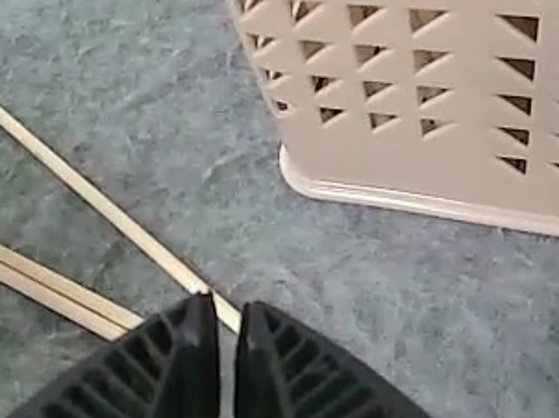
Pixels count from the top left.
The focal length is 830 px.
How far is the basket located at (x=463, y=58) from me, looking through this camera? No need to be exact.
I'd say 21 centimetres.

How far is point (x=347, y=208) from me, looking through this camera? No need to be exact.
I'd say 29 centimetres.

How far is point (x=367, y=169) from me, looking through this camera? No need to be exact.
I'd say 28 centimetres.

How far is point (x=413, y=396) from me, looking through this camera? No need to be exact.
I'd say 26 centimetres.

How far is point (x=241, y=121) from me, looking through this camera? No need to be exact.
I'd say 32 centimetres.

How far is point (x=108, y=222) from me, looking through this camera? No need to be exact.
I'd say 31 centimetres.

